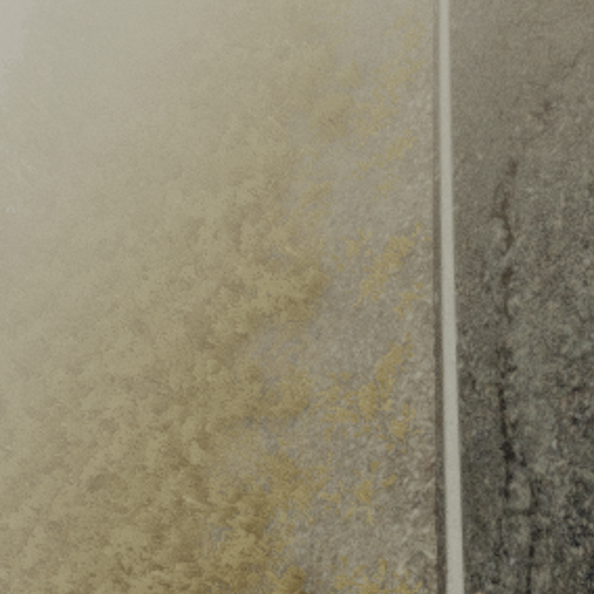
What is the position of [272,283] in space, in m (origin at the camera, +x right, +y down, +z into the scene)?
(-0.26, -0.14, 9.09)

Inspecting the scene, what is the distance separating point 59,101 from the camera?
21561 mm

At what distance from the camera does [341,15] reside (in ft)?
44.3

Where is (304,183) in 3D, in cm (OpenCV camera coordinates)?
(20, -179, 1108)

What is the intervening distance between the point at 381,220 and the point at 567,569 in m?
5.48

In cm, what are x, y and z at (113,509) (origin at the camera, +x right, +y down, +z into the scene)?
(-260, 314, 999)

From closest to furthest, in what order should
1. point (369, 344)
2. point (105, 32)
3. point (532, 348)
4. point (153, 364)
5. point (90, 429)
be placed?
point (532, 348) < point (369, 344) < point (153, 364) < point (90, 429) < point (105, 32)

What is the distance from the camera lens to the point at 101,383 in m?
11.6

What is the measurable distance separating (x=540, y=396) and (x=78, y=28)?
70.3 ft

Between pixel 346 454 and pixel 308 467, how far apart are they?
545mm

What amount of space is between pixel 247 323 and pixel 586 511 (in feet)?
19.1

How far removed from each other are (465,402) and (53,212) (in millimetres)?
14771

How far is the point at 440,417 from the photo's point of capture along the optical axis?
664cm

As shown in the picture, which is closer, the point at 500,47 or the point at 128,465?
the point at 500,47

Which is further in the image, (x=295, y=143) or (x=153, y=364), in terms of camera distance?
(x=295, y=143)

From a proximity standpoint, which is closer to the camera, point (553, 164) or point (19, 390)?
point (553, 164)

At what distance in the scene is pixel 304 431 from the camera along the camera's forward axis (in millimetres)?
8040

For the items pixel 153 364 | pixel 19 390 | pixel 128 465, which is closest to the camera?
pixel 128 465

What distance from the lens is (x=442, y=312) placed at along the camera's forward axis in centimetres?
736

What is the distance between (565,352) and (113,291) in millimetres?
9552

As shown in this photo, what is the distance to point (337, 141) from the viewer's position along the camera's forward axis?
1113 cm

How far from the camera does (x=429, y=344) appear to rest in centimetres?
737

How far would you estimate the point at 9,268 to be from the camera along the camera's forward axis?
17383 millimetres
